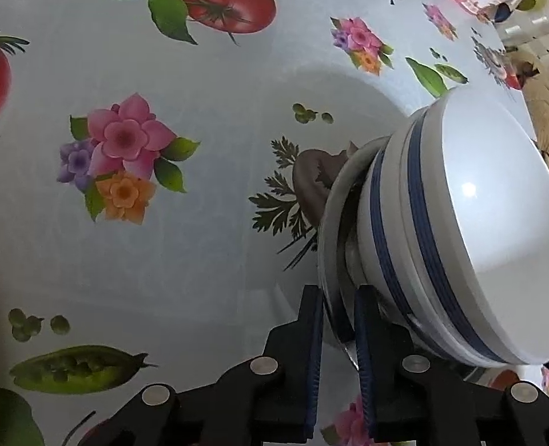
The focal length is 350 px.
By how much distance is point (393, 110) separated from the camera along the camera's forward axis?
0.719 ft

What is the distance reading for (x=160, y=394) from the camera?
0.07 meters

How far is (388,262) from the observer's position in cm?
10.2

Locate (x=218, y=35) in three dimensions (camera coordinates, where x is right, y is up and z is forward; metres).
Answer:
(-0.034, 0.100, 0.170)

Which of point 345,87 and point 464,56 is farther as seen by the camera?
point 464,56

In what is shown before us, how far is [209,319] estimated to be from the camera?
13.6cm

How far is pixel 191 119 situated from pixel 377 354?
0.12 meters

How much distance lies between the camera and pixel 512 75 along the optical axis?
35.6 cm

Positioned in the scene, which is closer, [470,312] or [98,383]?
[470,312]

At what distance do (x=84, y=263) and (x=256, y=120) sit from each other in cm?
10.3

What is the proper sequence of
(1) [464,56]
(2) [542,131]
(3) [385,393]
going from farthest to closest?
(2) [542,131] → (1) [464,56] → (3) [385,393]

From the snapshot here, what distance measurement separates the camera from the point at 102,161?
0.429 feet

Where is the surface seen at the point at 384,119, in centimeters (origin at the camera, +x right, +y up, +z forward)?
(6.9, 6.7, 21.2)

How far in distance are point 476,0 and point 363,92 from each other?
328 millimetres

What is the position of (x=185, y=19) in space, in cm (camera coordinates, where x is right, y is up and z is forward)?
(-5.2, 10.7, 16.3)

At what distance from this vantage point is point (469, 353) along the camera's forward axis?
9.3 centimetres

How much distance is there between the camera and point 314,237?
0.17 meters

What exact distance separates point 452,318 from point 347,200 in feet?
0.21

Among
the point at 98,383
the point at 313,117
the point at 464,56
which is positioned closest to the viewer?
the point at 98,383

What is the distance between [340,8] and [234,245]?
0.20 meters

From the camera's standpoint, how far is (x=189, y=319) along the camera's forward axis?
0.436ft

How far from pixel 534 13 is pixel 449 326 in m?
0.70

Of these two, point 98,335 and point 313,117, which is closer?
point 98,335
